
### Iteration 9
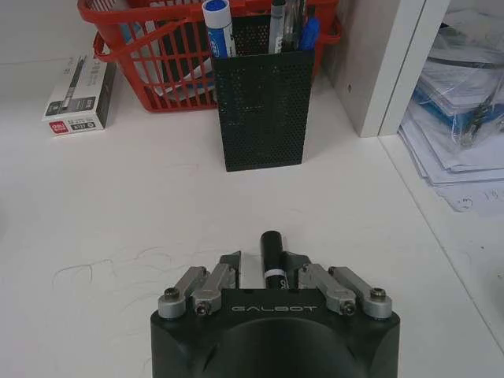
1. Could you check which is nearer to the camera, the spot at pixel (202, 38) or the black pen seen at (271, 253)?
The black pen seen at (271, 253)
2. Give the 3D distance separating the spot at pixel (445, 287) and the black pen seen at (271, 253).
About 12.1 cm
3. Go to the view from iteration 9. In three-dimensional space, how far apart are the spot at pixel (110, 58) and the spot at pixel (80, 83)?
About 10.4 cm
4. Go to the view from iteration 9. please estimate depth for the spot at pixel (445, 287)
About 21.1 cm

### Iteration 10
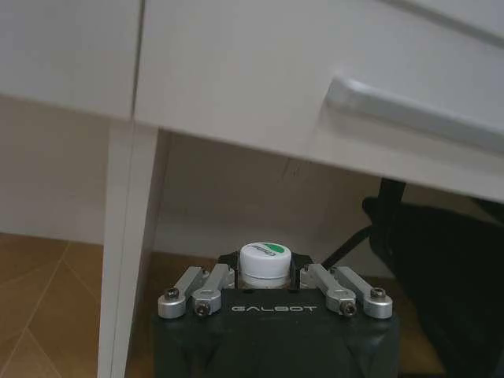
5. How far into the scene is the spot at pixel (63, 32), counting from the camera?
About 18.6 cm
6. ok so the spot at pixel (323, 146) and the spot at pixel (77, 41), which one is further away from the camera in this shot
The spot at pixel (323, 146)
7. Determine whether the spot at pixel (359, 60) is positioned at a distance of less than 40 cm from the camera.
Yes
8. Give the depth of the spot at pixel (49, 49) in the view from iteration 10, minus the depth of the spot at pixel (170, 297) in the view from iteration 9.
6.9 cm
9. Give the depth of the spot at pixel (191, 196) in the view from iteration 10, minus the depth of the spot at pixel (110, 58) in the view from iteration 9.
49.8 cm
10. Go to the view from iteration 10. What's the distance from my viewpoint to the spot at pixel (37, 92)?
About 20.0 cm
